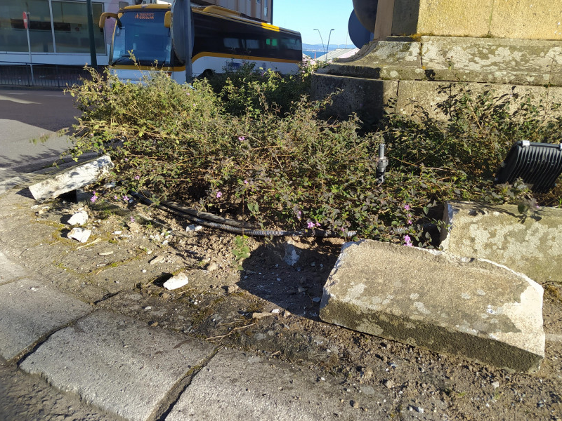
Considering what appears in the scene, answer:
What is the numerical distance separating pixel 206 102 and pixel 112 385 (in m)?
4.25

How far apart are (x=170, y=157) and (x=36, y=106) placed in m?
11.1

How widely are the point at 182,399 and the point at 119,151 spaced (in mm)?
2810

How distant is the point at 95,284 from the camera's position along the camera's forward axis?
2.87 meters

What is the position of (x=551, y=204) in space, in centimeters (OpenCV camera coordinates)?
(192, -4, 315)

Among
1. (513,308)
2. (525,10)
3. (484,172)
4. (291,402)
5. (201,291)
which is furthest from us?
(525,10)

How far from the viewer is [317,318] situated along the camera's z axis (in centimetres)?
253

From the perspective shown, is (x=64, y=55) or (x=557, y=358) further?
(x=64, y=55)

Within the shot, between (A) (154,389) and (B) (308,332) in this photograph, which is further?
(B) (308,332)

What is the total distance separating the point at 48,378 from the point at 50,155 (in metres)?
5.42

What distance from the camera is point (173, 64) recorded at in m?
12.3

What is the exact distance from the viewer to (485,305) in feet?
7.38

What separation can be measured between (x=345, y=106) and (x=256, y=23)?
13815 mm

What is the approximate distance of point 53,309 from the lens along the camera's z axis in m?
2.55

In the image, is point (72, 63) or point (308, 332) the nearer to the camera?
point (308, 332)

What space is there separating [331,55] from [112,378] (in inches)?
1138

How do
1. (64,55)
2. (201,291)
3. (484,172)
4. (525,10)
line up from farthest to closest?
(64,55)
(525,10)
(484,172)
(201,291)

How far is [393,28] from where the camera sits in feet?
15.6

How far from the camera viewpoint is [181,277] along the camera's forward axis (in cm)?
288

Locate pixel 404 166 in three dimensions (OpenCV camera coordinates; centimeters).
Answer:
(106, -38, 381)

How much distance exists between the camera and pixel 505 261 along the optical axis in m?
2.86

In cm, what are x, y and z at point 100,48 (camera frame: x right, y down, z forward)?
(-1041, -935, 2532)

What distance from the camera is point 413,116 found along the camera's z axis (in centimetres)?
425
